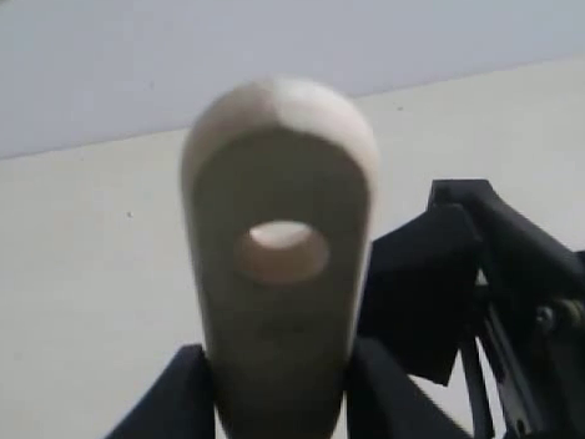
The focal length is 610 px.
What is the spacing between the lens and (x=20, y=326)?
34.2 centimetres

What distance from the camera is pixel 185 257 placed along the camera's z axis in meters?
0.387

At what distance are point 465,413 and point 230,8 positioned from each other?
0.285m

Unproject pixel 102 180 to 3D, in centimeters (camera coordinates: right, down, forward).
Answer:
(-13.1, -2.7, 42.0)

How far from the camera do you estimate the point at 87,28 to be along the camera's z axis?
0.368 m

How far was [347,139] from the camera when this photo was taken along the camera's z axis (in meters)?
0.076

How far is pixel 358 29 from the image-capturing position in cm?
45.7

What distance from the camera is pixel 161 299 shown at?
36.5 centimetres

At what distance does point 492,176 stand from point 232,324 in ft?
1.362

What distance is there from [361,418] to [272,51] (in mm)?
374

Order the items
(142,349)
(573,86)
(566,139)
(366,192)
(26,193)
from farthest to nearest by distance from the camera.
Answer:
(573,86), (566,139), (26,193), (142,349), (366,192)

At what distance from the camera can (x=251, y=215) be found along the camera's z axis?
0.081m

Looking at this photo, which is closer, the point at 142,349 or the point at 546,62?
the point at 142,349

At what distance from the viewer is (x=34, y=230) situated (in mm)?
384

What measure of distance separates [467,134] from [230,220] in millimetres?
454

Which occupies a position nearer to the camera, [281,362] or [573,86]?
[281,362]

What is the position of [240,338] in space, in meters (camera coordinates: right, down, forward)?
(-0.008, 0.019, 0.098)

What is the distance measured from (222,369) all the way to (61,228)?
315 millimetres

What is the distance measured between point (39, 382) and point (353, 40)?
0.318 meters

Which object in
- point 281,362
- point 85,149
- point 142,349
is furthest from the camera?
point 85,149

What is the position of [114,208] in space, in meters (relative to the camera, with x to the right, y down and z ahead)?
(-0.119, -0.007, 0.404)

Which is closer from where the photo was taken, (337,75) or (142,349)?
(142,349)

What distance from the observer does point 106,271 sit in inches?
14.67
